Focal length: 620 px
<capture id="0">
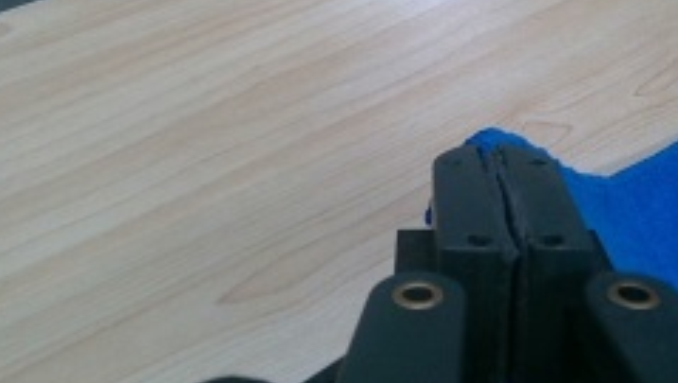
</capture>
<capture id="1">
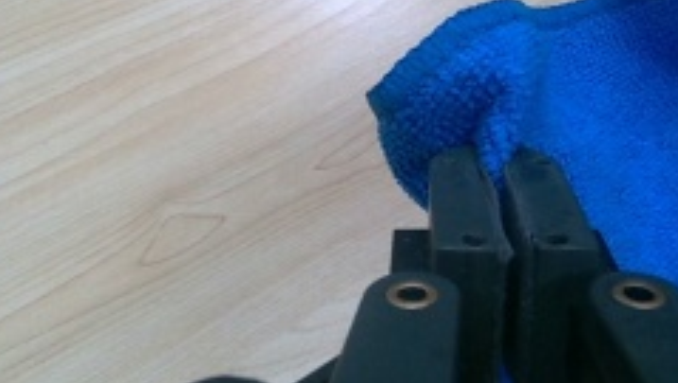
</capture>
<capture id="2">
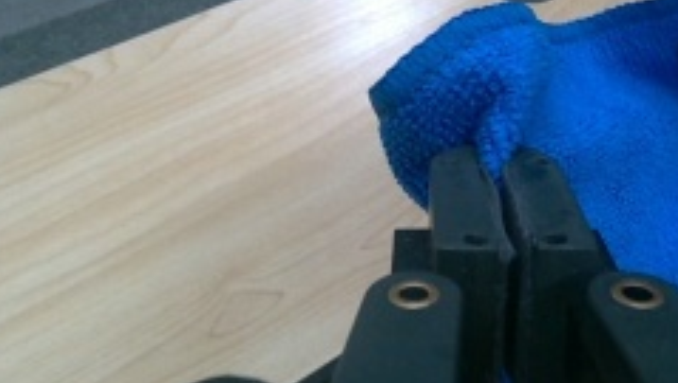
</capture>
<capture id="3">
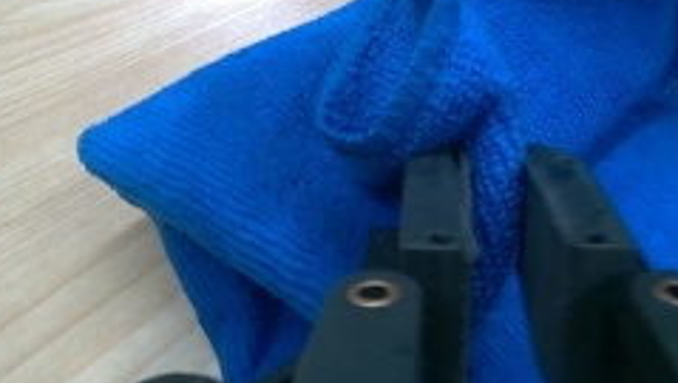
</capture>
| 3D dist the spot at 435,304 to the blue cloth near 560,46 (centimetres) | 8.6 |
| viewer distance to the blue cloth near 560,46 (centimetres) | 13.5 |
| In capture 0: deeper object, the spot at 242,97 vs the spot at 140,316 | spot at 242,97 |
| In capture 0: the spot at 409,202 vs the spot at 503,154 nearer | spot at 503,154 |
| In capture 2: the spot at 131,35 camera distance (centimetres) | 126.9 |
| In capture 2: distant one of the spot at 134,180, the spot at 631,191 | spot at 134,180 |
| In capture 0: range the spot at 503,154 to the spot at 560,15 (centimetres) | 19.9 |
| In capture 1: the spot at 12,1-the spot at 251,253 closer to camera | spot at 251,253 |
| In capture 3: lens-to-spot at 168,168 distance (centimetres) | 11.3 |
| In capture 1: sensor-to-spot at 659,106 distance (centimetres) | 13.2 |
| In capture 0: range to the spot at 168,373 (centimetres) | 21.1 |
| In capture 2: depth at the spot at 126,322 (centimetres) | 25.4 |
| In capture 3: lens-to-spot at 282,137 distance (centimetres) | 12.0 |
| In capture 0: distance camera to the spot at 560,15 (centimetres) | 28.6 |
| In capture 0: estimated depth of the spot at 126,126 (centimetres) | 26.4 |
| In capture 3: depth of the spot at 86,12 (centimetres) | 21.6 |
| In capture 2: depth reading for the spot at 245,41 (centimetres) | 35.3 |
